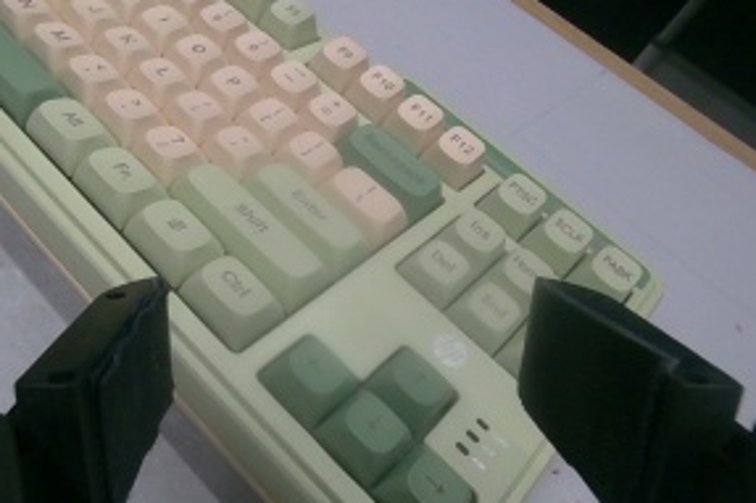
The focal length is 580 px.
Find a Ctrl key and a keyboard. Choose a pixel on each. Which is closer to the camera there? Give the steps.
Ctrl key: pixel (227, 293), depth ≈ 14.4 cm
Keyboard: pixel (196, 138), depth ≈ 17.7 cm
Comparison: 14.4 < 17.7
Closer: Ctrl key
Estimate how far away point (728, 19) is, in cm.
128.8
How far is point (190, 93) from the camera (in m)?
0.183
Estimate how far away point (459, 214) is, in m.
0.191
